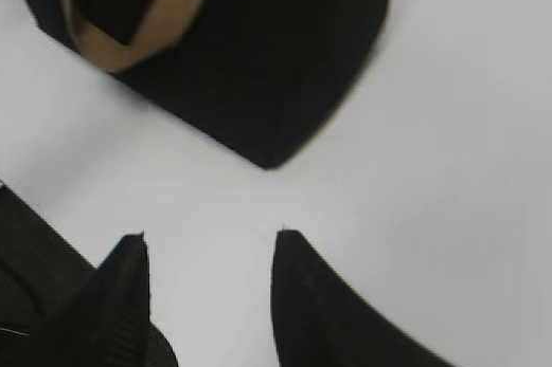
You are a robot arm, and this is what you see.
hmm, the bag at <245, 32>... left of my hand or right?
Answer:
The bag at <245, 32>? right.
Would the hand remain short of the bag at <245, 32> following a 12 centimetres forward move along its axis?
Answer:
yes
